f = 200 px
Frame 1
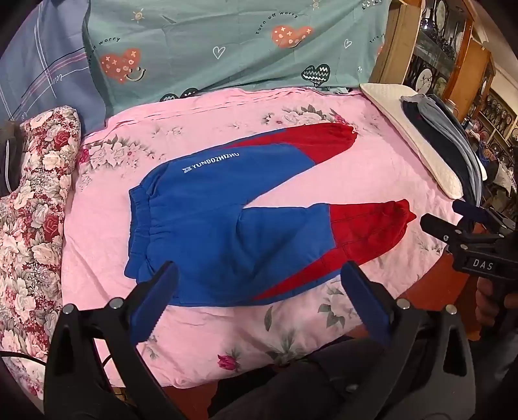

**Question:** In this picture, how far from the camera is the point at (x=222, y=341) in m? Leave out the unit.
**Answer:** 0.238

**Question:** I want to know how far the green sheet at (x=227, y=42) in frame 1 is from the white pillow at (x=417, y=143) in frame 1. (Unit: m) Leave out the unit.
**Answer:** 0.748

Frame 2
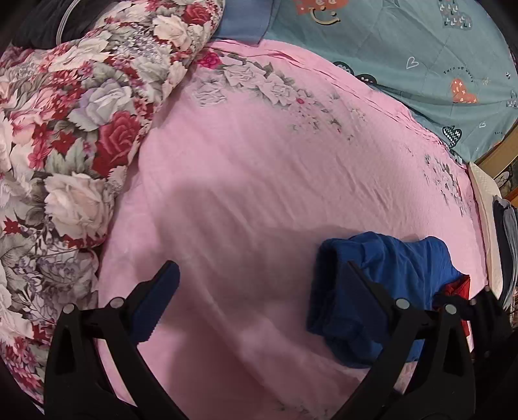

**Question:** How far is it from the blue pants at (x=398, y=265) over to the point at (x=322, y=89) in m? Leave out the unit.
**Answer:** 0.359

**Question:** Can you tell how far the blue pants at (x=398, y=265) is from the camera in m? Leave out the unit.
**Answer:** 0.178

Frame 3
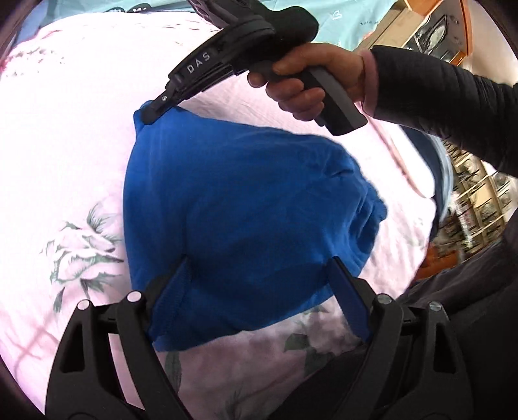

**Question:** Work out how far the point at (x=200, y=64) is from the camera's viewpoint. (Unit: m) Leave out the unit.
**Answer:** 0.119

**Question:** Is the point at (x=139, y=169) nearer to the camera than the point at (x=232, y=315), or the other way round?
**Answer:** point at (x=232, y=315)

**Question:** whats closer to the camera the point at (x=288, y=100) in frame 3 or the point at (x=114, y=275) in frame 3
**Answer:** point at (x=114, y=275) in frame 3

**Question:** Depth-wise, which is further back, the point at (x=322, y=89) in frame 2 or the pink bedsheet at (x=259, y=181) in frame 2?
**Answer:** point at (x=322, y=89) in frame 2

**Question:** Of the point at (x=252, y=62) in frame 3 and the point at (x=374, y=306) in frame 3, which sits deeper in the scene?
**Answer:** point at (x=252, y=62) in frame 3

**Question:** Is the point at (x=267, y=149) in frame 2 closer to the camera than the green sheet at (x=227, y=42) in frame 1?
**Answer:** yes

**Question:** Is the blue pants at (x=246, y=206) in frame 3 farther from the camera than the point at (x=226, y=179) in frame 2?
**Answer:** no

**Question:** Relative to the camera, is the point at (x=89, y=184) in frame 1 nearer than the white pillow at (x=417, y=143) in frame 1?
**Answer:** yes

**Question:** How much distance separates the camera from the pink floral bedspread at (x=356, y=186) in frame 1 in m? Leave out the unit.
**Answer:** 0.443

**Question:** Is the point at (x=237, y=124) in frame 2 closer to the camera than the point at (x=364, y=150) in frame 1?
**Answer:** yes

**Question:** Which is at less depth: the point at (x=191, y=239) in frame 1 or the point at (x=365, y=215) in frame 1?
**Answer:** point at (x=191, y=239) in frame 1

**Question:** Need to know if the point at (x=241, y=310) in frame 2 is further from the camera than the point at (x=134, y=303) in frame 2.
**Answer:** yes

